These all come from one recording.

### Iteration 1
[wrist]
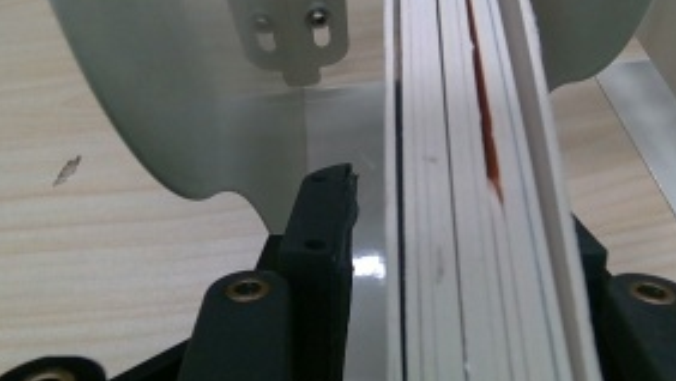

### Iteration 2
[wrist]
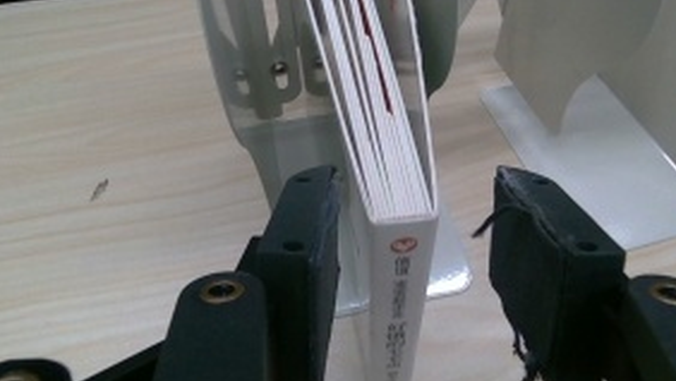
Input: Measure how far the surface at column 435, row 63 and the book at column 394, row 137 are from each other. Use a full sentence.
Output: The direct distance between the surface at column 435, row 63 and the book at column 394, row 137 works out to 6.6 cm.
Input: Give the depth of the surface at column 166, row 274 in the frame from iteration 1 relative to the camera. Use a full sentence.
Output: In camera coordinates, the surface at column 166, row 274 in the frame from iteration 1 has a depth of 19.2 cm.
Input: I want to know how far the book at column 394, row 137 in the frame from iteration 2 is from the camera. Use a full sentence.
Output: The z-distance from the camera to the book at column 394, row 137 in the frame from iteration 2 is 13.6 cm.
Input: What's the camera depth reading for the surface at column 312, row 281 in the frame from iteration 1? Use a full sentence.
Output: The range from the camera to the surface at column 312, row 281 in the frame from iteration 1 is 7.9 cm.
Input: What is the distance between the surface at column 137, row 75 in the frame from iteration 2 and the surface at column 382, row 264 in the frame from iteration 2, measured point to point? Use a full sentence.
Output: The surface at column 137, row 75 in the frame from iteration 2 and the surface at column 382, row 264 in the frame from iteration 2 sit about 28.3 cm from each other.
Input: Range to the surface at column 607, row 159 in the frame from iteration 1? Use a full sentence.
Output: The image puts the surface at column 607, row 159 in the frame from iteration 1 at a depth of 20.7 cm.
